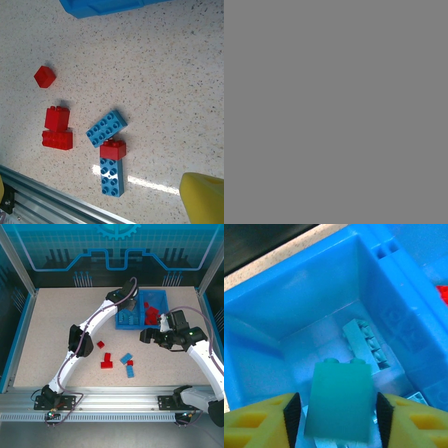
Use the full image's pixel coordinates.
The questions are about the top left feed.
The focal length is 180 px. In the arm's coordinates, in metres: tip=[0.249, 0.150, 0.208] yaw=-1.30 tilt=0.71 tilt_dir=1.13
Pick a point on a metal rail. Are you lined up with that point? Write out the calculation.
Metal rail: pixel (31, 191)
Spot straight below the gripper: (167, 135)
Gap right in the picture ≈ -0.306 m
Gap up in the picture ≈ -0.156 m
Picture right, in the arm's axes = (cos(yaw), sin(yaw)) = (cos(-1.30), sin(-1.30)) = (0.267, -0.964)
Picture up, in the arm's axes = (-sin(yaw), cos(yaw)) = (0.964, 0.267)
Move = gap right * picture right + gap up * picture up = -0.306 * (0.267, -0.964) + (-0.156) * (0.964, 0.267) = (-0.232, 0.253) m
Target = tip + move = (0.249, 0.150) + (-0.232, 0.253) = (0.017, 0.403) m
Length of the move = sqrt((-0.232)^2 + 0.253^2) = 0.343 m
Lined up (within 0.02 m)? 0.343 >= 0.02, so no
